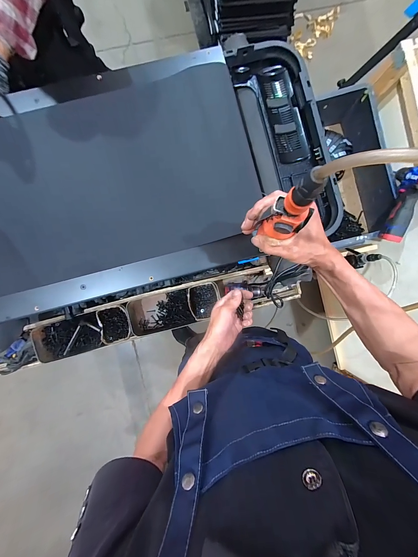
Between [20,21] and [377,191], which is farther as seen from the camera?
[377,191]

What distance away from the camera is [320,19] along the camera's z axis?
1.490 m

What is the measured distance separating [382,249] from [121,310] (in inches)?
38.56

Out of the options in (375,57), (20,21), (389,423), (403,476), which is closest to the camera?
(403,476)

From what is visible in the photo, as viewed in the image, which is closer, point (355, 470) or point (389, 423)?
point (355, 470)

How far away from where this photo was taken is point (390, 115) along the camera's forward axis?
71.4 centimetres

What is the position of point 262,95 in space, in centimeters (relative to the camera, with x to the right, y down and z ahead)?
(13.4, -46.0, 57.2)

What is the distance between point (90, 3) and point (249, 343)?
2.235 meters

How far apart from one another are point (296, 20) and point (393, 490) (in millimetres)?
2288

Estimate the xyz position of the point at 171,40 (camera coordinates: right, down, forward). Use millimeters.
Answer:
(-222, -1409, 1348)

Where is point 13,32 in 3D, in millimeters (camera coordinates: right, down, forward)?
(-429, -539, 500)

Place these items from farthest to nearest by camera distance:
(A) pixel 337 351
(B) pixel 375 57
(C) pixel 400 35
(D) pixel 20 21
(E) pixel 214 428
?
(A) pixel 337 351 → (B) pixel 375 57 → (C) pixel 400 35 → (D) pixel 20 21 → (E) pixel 214 428

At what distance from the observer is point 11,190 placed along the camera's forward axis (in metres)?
0.512

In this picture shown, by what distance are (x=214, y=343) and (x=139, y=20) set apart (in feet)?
6.849

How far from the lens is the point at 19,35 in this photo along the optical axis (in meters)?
0.511

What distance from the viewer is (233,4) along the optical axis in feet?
3.627

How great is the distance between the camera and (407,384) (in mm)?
320

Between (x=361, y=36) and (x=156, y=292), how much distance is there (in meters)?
2.044

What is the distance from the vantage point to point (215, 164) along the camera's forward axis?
54.0 centimetres

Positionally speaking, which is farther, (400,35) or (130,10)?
(130,10)

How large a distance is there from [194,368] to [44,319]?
2.048 ft

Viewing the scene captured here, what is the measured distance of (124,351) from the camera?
4.490 ft

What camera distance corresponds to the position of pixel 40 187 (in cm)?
52.9
